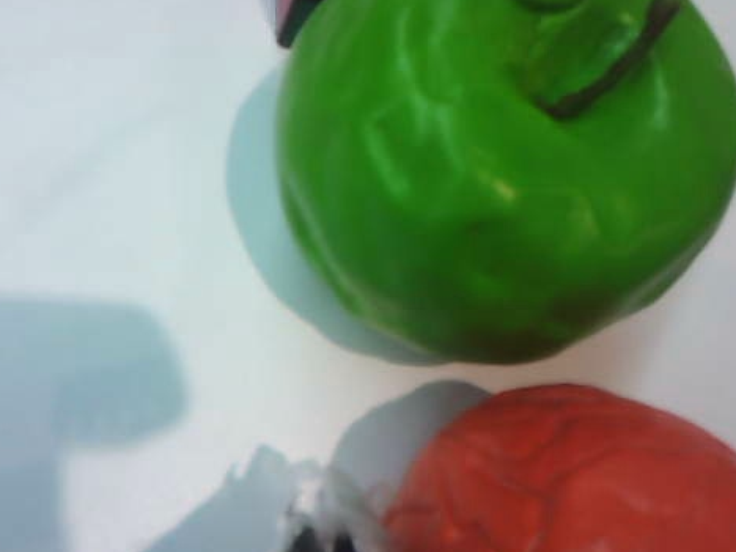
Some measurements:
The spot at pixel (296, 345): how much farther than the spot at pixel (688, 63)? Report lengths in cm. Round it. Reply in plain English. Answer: The spot at pixel (296, 345) is farther from the camera than the spot at pixel (688, 63) by 4 cm.
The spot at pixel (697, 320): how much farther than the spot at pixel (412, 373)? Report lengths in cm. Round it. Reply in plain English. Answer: The spot at pixel (697, 320) is farther from the camera than the spot at pixel (412, 373) by 3 cm.
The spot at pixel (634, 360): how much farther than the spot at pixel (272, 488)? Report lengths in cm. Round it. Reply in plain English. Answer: The spot at pixel (634, 360) is farther from the camera than the spot at pixel (272, 488) by 4 cm.
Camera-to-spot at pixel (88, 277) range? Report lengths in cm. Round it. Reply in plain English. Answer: In camera coordinates, the spot at pixel (88, 277) has a depth of 14 cm.
